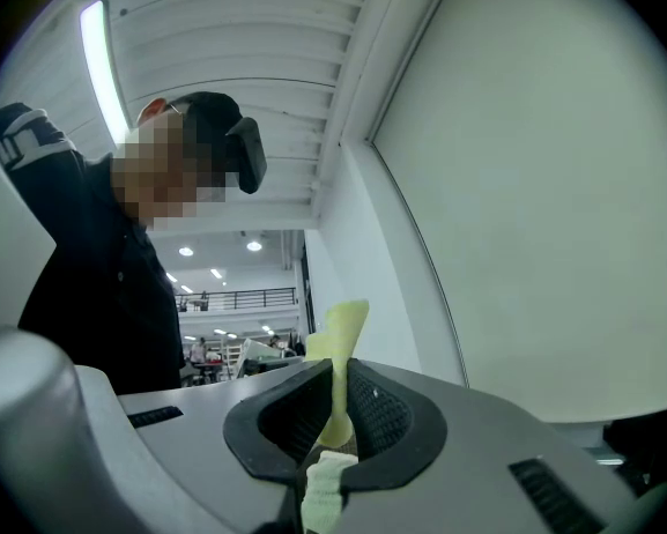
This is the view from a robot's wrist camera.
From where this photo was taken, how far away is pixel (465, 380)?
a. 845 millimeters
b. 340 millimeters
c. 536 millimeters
c. 536 millimeters
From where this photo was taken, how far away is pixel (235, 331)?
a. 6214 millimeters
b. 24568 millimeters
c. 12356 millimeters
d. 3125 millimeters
a. 6214 millimeters
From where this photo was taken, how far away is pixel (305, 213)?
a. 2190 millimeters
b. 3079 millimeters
a. 2190 millimeters
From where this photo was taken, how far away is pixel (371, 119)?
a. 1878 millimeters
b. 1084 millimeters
b. 1084 millimeters
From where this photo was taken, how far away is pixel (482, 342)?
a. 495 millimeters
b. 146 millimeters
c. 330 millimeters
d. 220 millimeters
a. 495 millimeters
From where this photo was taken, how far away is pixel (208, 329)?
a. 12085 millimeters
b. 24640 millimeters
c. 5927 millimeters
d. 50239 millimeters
c. 5927 millimeters
